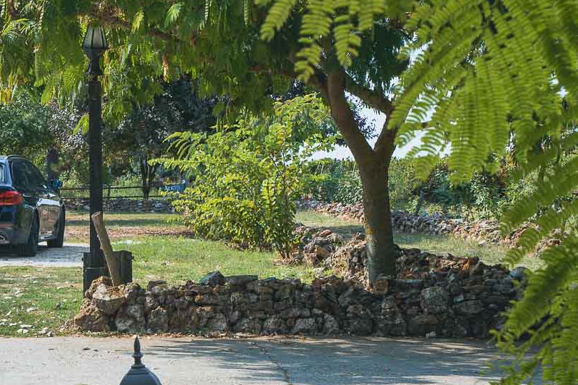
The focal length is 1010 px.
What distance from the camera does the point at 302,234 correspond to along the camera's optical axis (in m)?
19.3

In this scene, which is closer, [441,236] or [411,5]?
[411,5]

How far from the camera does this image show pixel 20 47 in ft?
31.8

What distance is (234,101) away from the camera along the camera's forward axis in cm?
1126

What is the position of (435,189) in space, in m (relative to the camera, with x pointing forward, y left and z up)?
(24.59, -3.44, 0.11)

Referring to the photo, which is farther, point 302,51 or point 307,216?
point 307,216

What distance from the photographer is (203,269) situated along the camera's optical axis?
54.2ft

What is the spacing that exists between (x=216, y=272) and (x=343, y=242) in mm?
6730

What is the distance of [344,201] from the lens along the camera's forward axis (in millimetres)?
31766

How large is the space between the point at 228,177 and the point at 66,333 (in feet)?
24.5

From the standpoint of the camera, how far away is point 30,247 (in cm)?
1965

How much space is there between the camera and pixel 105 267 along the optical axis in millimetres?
12520

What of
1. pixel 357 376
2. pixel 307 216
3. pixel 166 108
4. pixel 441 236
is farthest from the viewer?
pixel 166 108

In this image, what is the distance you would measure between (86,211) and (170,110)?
4.63m

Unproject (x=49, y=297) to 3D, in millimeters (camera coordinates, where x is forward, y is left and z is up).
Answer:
(13625, 3262, -1437)

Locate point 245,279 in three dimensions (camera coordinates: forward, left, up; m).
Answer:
(11.74, 0.51, -1.00)

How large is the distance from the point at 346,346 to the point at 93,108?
4042 mm

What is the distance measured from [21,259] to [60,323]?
7.60m

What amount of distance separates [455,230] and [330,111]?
40.4 ft

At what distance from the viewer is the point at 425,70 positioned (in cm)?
208

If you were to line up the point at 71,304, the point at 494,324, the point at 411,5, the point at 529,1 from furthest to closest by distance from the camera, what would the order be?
the point at 71,304 → the point at 494,324 → the point at 529,1 → the point at 411,5

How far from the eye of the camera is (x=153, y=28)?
10.5 metres

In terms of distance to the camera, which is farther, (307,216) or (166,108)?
(166,108)
